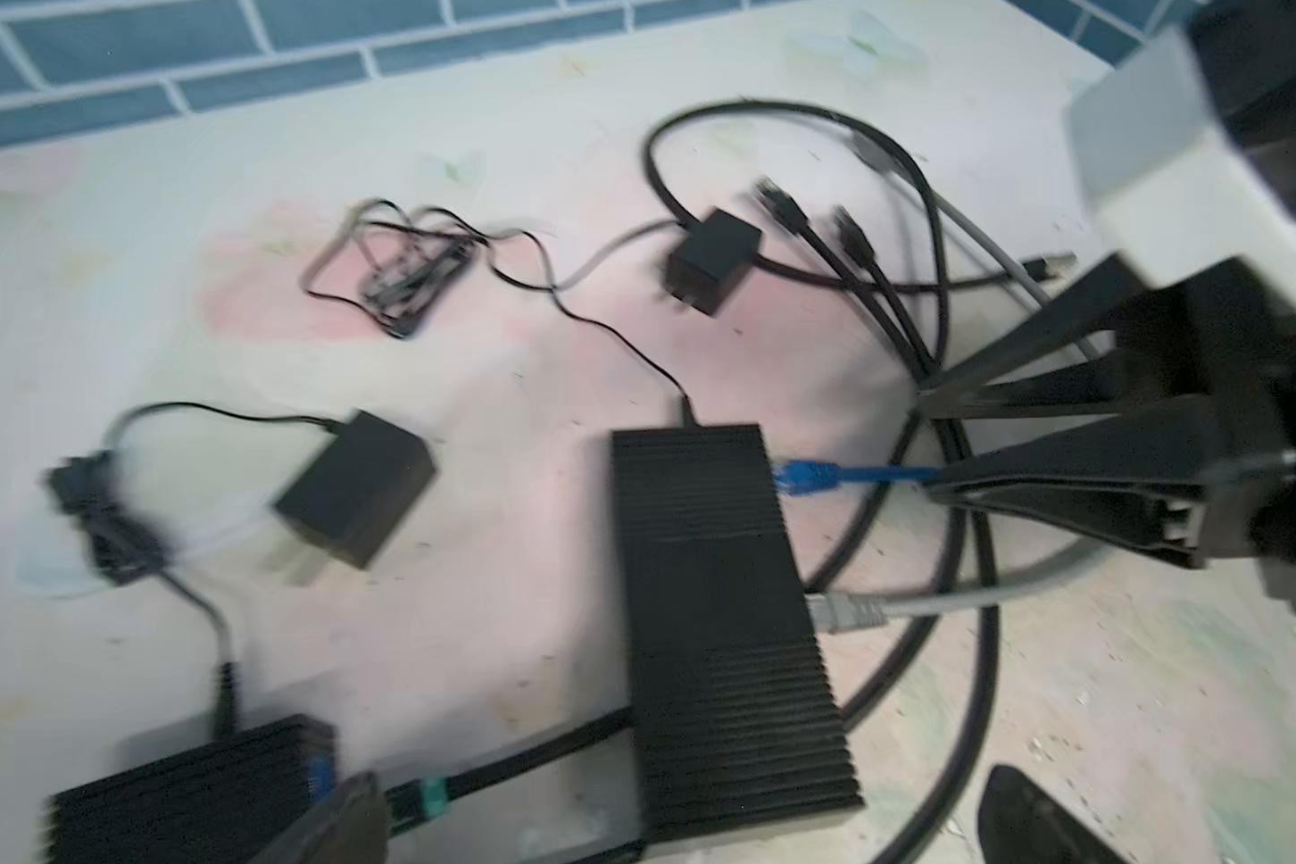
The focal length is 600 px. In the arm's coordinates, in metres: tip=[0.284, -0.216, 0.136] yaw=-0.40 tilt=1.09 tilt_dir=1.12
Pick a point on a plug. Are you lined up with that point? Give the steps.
Plug: at (710, 261)
Where the gripper would land if lowered vertically: (631, 854)
Error right in the image ≈ 0.031 m
Error up in the image ≈ 0.243 m
Image right, in the arm's axes = (cos(yaw), sin(yaw)) = (cos(-0.40), sin(-0.40)) = (0.921, -0.389)
Image up, in the arm's axes = (-sin(yaw), cos(yaw)) = (0.389, 0.921)
Move = error right × image right + error up × image up = 0.031 × (0.921, -0.389) + 0.243 × (0.389, 0.921) = (0.123, 0.212) m
Goal = tip + move = (0.284, -0.216) + (0.123, 0.212) = (0.407, -0.004) m
Distance to move = √(0.123² + 0.212²) = 0.245 m
Lined up (within 0.02 m)? 0.245 ≥ 0.02, so no
